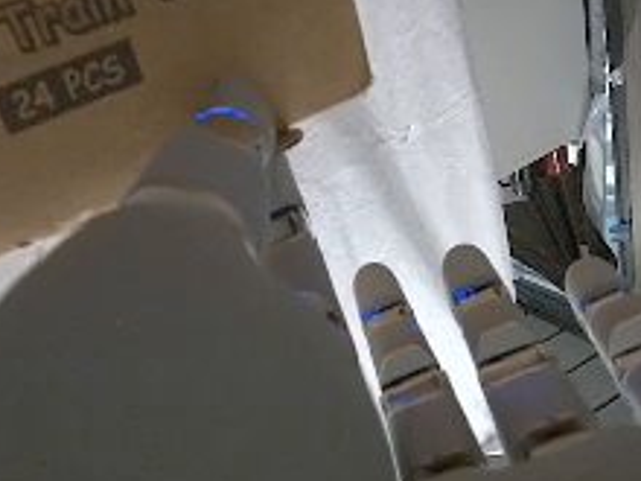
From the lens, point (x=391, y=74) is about 91.6 cm away.
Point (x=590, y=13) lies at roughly 186.0 cm from the camera.
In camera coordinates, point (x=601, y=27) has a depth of 186.4 cm.
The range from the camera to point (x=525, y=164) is 197.9 cm.
